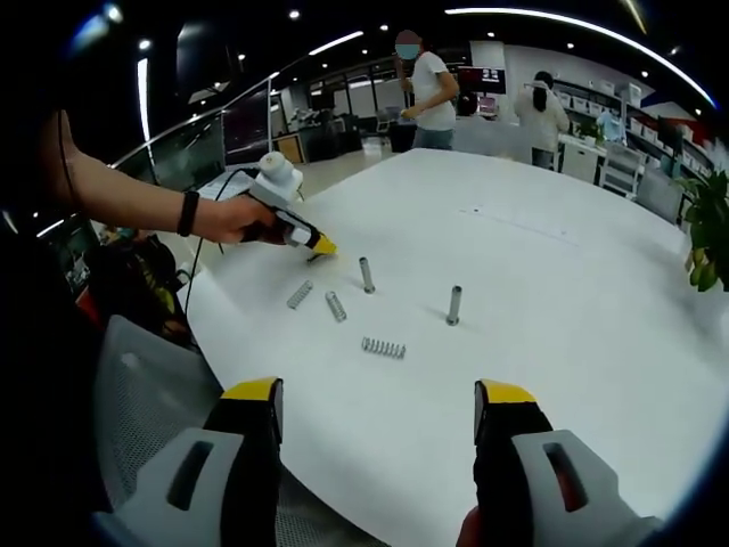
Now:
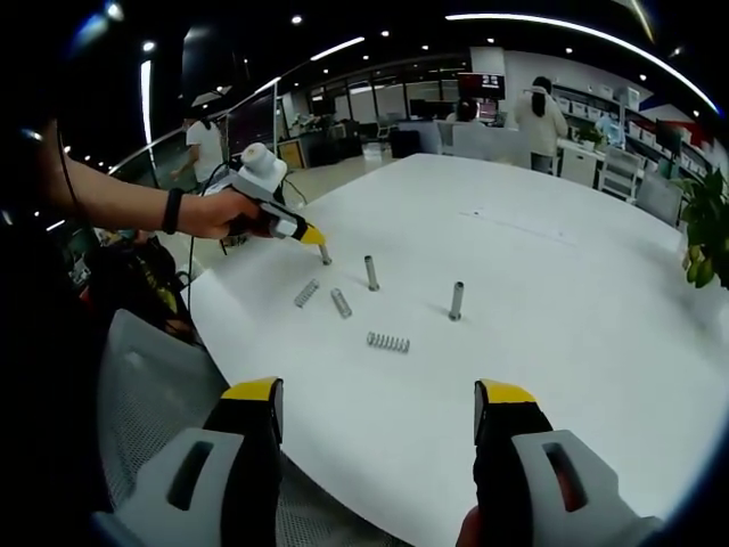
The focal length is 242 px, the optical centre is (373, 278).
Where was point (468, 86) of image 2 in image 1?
[468, 80]
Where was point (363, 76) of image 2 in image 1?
[363, 71]
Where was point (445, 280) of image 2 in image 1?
[444, 282]
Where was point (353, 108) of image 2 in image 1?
[352, 103]
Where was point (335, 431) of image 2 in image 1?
[329, 437]
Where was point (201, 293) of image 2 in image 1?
[197, 294]
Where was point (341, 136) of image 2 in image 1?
[340, 130]
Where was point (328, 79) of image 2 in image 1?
[327, 73]
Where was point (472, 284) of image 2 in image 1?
[471, 285]
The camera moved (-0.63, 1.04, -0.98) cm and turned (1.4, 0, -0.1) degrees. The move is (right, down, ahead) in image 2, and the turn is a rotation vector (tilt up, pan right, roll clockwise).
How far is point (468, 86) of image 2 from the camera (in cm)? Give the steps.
In image 1: (468, 80)
Lens distortion: too large to triangulate
Depth ≈ 227.2 cm
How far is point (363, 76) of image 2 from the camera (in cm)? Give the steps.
In image 1: (363, 71)
Lens distortion: too large to triangulate
Depth ≈ 429.8 cm
